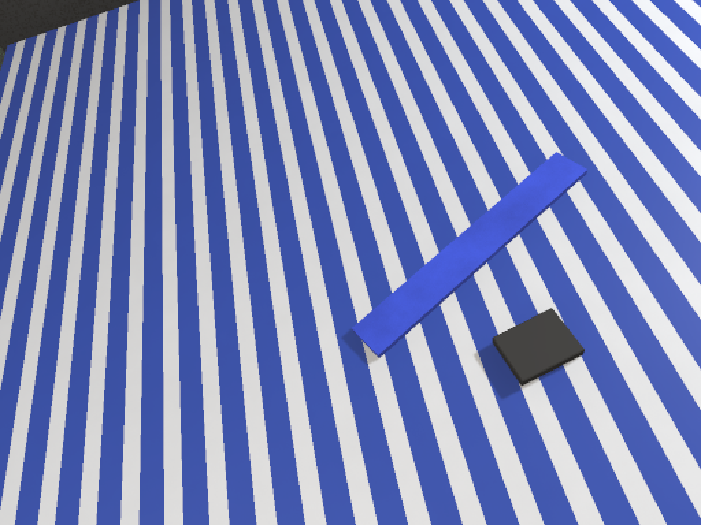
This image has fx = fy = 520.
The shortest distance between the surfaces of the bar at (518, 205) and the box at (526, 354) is 0.053 m.
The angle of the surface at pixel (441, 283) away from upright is 90 deg.
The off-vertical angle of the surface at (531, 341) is 90 deg.
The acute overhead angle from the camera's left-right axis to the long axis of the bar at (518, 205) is 40 deg.
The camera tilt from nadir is 35 deg.
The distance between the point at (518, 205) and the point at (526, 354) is 0.142 m.
